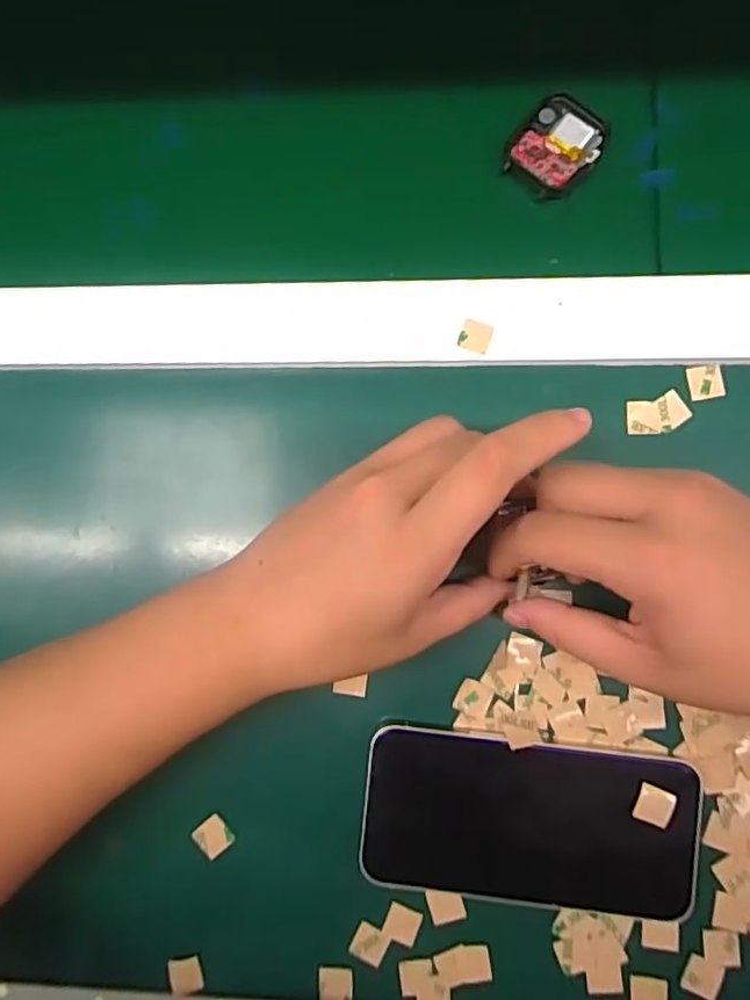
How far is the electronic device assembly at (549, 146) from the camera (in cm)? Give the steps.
Opposite edges: (586, 107), (528, 184)
Actual span: about 4.6 cm
Span in pixels = sqrt((586 - 528)^2 + (184 - 107)^2) = 96 px
Focal length: about 650 px
Depth = focal length * actual span / span in pixels = 650 * 4.6 / 96 = 31.1 cm
